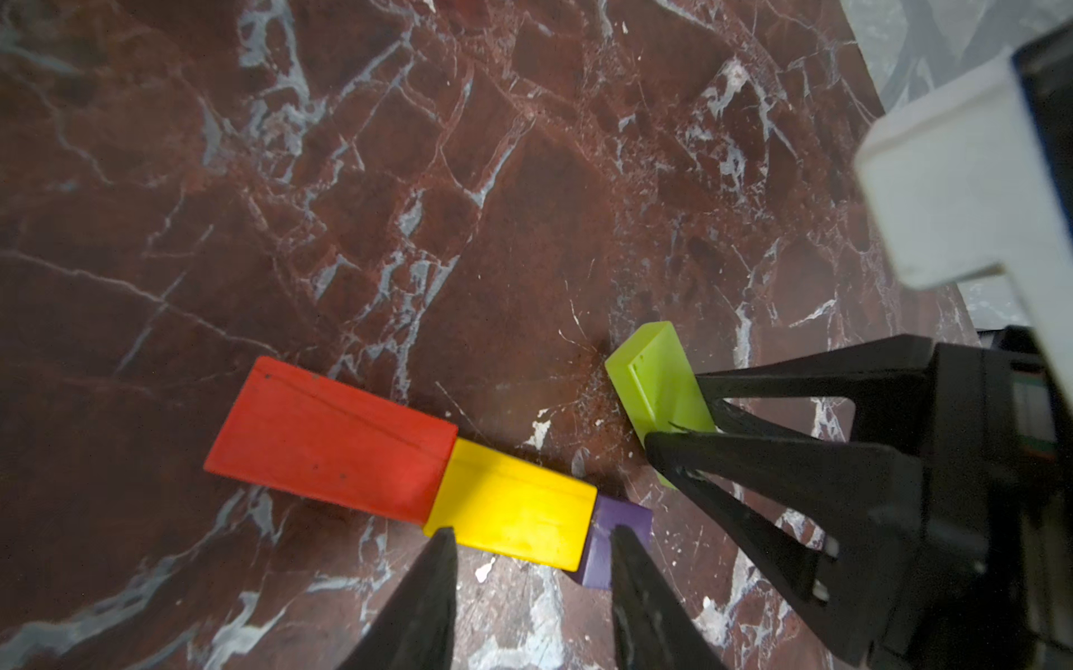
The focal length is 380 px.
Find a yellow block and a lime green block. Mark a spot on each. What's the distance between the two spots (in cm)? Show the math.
Yellow block: at (516, 510), depth ≈ 12.9 cm
Lime green block: at (650, 371), depth ≈ 14.7 cm
Offset in the image plane ≈ 6.8 cm
Depth offset = 14.7 − 12.9 = 1.8 cm
Distance = √(offset in the image plane² + depth offset²) = √(6.8² + 1.8²) = 7.0 cm
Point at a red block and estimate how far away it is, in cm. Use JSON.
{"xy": [311, 438], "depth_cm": 10.5}
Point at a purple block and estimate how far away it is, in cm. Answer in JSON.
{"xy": [612, 512], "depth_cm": 14.5}
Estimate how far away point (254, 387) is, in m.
0.101
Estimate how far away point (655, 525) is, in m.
0.173
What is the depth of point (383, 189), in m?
0.135
